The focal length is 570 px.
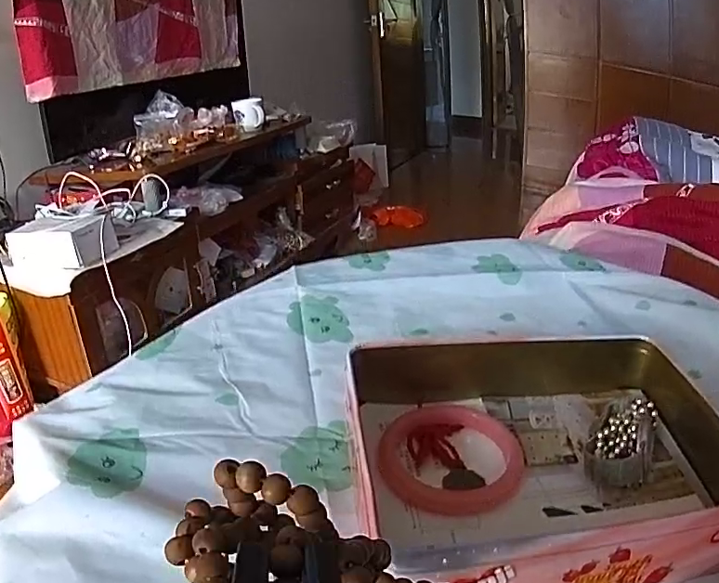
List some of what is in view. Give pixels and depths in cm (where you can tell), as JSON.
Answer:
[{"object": "pink tin box", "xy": [552, 576], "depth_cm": 19.6}, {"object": "pink bangle", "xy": [391, 459]}]

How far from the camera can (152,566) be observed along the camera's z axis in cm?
21.3

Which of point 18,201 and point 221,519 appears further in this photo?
point 18,201

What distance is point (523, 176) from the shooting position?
3.200 metres

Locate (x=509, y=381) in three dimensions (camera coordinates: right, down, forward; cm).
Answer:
(9.2, 5.1, 33.8)

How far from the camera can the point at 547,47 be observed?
2.837m

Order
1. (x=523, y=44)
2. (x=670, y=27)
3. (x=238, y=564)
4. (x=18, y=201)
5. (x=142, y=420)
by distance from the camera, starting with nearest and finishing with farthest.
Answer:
(x=238, y=564)
(x=142, y=420)
(x=18, y=201)
(x=670, y=27)
(x=523, y=44)

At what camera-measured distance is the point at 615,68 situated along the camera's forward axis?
269.5 cm

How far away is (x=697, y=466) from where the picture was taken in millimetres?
277

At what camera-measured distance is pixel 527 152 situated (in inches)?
123.49

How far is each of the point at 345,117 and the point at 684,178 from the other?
2.061m

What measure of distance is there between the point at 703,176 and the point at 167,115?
1.389 metres

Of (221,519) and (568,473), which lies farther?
(568,473)

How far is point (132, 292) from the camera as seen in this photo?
1.236m

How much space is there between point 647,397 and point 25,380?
1.328 meters

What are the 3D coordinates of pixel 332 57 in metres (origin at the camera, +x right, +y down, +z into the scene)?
(-0.105, -1.225, 2.797)

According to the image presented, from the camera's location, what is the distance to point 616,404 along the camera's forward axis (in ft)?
1.016

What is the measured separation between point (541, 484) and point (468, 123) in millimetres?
5070
